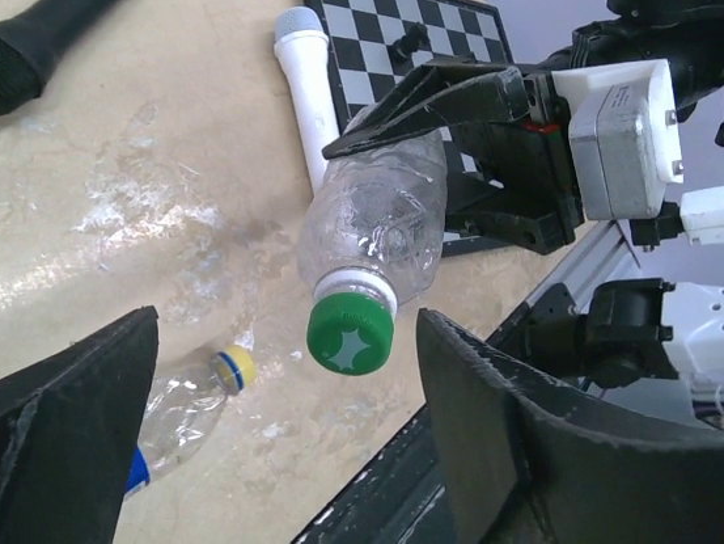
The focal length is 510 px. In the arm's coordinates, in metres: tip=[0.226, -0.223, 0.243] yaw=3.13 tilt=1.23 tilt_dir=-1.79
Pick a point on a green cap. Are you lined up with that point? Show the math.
Green cap: pixel (350, 327)
Spot straight below the gripper: (119, 370)
Offset right in the picture ≈ 0.030 m
Offset up in the picture ≈ 0.001 m
Picture right, in the arm's axes = (cos(yaw), sin(yaw)) = (cos(3.13), sin(3.13)) = (-1.000, 0.012)
Picture up, in the arm's axes = (-sin(yaw), cos(yaw)) = (-0.012, -1.000)
Move = offset right × picture right + offset up × picture up = 0.030 × (-1.000, 0.012) + 0.001 × (-0.012, -1.000) = (-0.030, -0.001) m
Target = tip + move = (0.226, -0.223) + (-0.030, -0.001) = (0.196, -0.224) m
Distance to move = √((-0.030)² + (-0.001)²) = 0.030 m
Lined up (within 0.02 m)? 0.030 ≥ 0.02, so no
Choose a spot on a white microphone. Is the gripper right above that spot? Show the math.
White microphone: pixel (300, 49)
Spot straight below the gripper: (119, 370)
Offset right in the picture ≈ 0.109 m
Offset up in the picture ≈ 0.270 m
Picture right, in the arm's axes = (cos(yaw), sin(yaw)) = (cos(3.13), sin(3.13)) = (-1.000, 0.012)
Picture up, in the arm's axes = (-sin(yaw), cos(yaw)) = (-0.012, -1.000)
Move = offset right × picture right + offset up × picture up = 0.109 × (-1.000, 0.012) + 0.270 × (-0.012, -1.000) = (-0.112, -0.269) m
Target = tip + move = (0.226, -0.223) + (-0.112, -0.269) = (0.114, -0.492) m
Distance to move = √((-0.112)² + (-0.269)²) = 0.291 m
Lined up (within 0.02 m)? 0.291 ≥ 0.02, so no
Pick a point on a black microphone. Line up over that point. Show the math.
Black microphone: pixel (4, 68)
Spot straight below the gripper: (119, 370)
Offset right in the picture ≈ -0.097 m
Offset up in the picture ≈ 0.168 m
Picture right, in the arm's axes = (cos(yaw), sin(yaw)) = (cos(3.13), sin(3.13)) = (-1.000, 0.012)
Picture up, in the arm's axes = (-sin(yaw), cos(yaw)) = (-0.012, -1.000)
Move = offset right × picture right + offset up × picture up = -0.097 × (-1.000, 0.012) + 0.168 × (-0.012, -1.000) = (0.095, -0.169) m
Target = tip + move = (0.226, -0.223) + (0.095, -0.169) = (0.321, -0.392) m
Distance to move = √(0.095² + (-0.169)²) = 0.194 m
Already lined up (within 0.02 m)? 0.194 ≥ 0.02, so no
